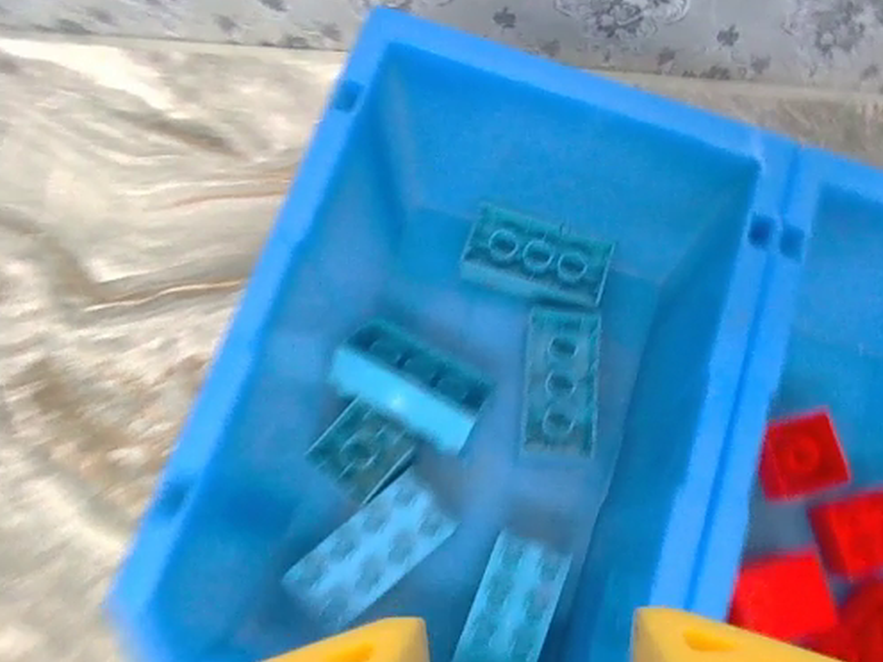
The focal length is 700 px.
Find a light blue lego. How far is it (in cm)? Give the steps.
Location: (521, 586)
Edges: (471, 608), (545, 634)
Size in pixels = √((545 − 471)² + (634 − 608)²) = 78 px
Real size ≈ 3.1 cm
Depth = focal length × real size ÷ size in pixels = 700 × 3.1 ÷ 78 = 27.8 cm
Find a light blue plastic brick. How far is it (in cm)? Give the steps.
Location: (532, 259)
Edges: (468, 239), (605, 280)
Size in pixels = √((605 − 468)² + (280 − 239)²) = 143 px
Real size ≈ 6.4 cm
Depth = focal length × real size ÷ size in pixels = 700 × 6.4 ÷ 143 = 31.3 cm
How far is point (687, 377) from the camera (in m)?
0.236
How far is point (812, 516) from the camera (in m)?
0.308
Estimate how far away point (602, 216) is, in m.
0.291
